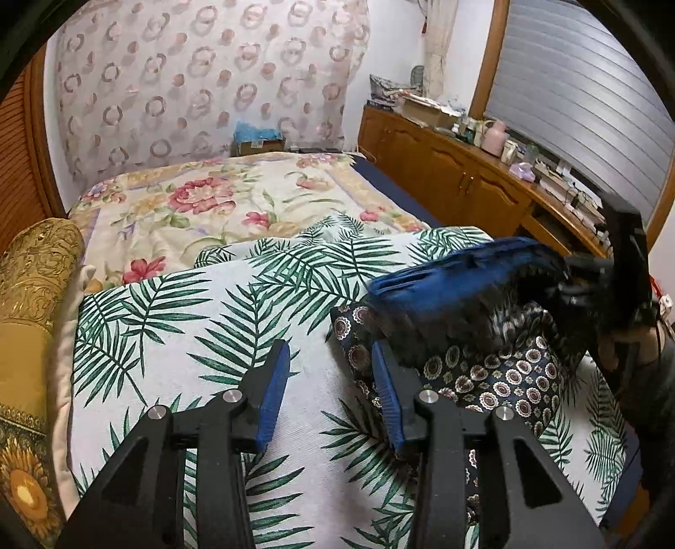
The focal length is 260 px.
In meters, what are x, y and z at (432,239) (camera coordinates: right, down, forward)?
(0.132, -0.059, 0.321)

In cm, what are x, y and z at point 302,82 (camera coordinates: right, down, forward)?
(-19.9, -141.8, 142.4)

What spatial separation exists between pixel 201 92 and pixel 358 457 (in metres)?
1.915

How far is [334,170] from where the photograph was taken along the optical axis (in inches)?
43.42

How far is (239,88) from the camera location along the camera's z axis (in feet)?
4.238

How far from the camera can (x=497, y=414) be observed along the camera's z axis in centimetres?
6.4

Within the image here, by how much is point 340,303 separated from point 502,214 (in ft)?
4.198

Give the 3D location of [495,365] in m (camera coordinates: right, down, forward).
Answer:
(0.129, 0.063, 0.169)

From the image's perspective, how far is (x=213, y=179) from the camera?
91.0cm

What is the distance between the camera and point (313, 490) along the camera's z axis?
0.120 m

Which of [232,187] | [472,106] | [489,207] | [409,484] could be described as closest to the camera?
[409,484]

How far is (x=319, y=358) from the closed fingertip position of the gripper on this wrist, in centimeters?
5.9

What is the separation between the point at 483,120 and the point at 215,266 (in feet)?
6.485

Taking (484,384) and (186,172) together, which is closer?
(484,384)

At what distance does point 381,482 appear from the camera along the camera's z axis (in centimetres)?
12.7

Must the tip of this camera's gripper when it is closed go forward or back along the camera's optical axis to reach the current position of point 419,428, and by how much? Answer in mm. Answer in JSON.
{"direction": "back", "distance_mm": 64}

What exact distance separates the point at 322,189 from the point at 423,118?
1032 mm

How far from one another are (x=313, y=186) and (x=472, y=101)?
1.462m

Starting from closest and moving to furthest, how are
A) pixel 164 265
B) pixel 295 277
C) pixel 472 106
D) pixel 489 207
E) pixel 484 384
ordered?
1. pixel 484 384
2. pixel 295 277
3. pixel 164 265
4. pixel 489 207
5. pixel 472 106

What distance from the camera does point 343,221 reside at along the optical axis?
30.79 inches

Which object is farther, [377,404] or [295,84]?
[295,84]

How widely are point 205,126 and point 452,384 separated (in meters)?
1.901

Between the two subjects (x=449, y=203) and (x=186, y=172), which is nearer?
(x=186, y=172)

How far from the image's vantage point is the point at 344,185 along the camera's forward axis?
100.0 centimetres

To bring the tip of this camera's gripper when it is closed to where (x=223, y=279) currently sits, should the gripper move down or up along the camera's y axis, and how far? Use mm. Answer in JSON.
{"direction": "up", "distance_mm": 39}

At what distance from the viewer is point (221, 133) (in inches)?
57.63

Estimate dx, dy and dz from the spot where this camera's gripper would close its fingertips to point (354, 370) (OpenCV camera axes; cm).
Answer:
(1.6, 2.3, 3.9)
